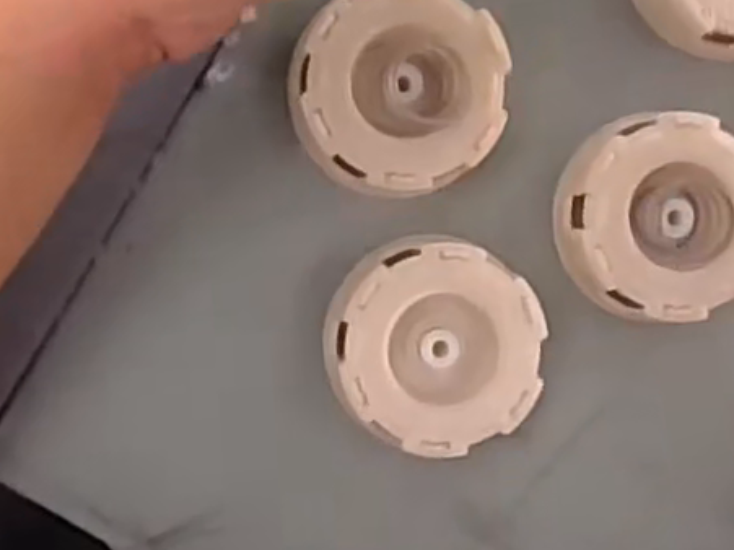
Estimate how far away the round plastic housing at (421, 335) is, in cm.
30.4
